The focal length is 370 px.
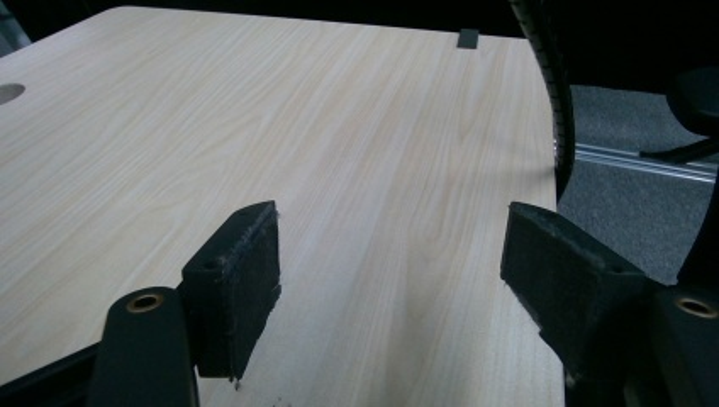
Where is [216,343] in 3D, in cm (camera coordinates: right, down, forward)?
(-2.8, 2.7, 7.2)

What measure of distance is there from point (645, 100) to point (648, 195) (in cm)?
62.1

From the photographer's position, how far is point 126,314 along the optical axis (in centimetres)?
6.4

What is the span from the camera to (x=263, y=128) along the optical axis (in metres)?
0.307

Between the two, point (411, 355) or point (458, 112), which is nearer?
point (411, 355)

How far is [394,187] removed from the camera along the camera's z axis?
25.3 cm

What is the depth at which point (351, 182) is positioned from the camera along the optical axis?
25.8cm

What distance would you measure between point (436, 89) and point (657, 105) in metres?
1.665

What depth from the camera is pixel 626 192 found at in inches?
46.06

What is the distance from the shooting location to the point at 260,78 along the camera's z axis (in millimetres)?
367

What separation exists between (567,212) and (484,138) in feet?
3.288

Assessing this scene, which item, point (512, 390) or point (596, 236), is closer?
point (512, 390)

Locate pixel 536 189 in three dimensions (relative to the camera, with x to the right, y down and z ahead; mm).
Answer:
(119, -10, 247)

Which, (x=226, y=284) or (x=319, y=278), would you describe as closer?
(x=226, y=284)

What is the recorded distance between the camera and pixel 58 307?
7.78 inches

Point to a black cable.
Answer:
(558, 94)

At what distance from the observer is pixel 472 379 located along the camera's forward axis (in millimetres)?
165

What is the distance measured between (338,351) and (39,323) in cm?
15.9
